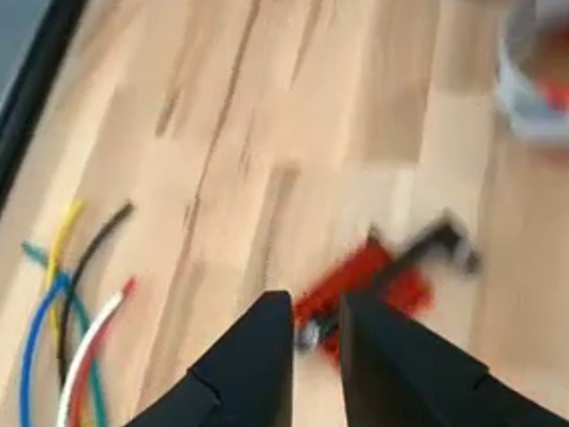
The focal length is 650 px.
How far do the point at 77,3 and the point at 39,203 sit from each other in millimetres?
173

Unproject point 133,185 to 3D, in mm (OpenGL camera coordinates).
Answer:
(-99, 18, -418)

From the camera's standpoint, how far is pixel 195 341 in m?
0.361

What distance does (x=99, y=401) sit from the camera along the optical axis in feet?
1.163

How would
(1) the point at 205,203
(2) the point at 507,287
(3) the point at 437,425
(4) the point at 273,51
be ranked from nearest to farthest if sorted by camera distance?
1. (3) the point at 437,425
2. (2) the point at 507,287
3. (1) the point at 205,203
4. (4) the point at 273,51

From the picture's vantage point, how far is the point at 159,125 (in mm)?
435

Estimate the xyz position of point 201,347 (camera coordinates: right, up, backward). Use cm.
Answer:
(-4.7, -7.5, -35.9)

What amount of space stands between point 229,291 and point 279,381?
0.301 metres

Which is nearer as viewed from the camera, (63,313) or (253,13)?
(63,313)

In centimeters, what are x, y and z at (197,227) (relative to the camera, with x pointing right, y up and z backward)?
(-5.4, -0.8, -39.3)

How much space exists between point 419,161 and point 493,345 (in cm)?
11.2

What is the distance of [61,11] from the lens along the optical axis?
19.32 inches

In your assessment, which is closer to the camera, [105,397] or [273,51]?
[105,397]

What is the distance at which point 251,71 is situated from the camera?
1.432ft

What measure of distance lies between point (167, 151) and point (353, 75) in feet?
0.427

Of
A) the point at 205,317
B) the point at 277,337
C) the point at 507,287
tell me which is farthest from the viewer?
the point at 205,317

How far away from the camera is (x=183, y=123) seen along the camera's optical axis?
43.1cm

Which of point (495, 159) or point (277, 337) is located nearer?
point (277, 337)

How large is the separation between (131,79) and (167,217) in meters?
0.120

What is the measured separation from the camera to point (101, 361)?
369 mm

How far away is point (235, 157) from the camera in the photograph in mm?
409

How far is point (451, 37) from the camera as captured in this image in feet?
1.348

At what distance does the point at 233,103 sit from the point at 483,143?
160mm
